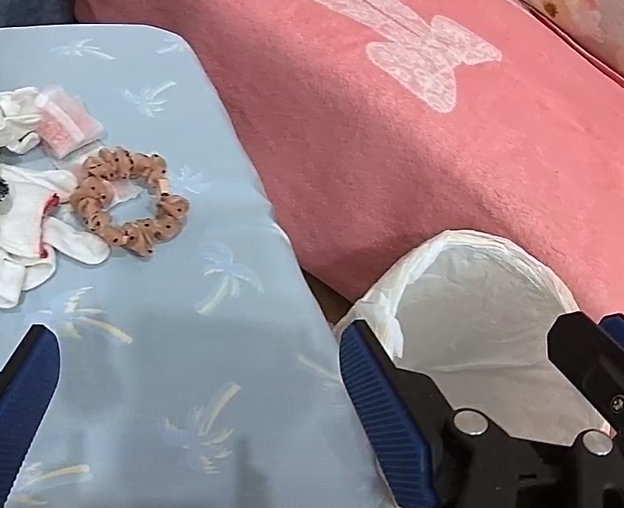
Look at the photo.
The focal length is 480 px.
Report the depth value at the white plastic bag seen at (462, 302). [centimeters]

43.4cm

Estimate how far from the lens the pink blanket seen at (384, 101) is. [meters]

0.413m

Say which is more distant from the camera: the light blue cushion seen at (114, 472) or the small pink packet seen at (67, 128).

the small pink packet

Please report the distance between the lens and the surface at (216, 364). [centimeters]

25.5cm

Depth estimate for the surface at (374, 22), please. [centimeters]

48.6cm

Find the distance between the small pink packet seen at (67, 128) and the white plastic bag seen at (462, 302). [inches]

14.4in

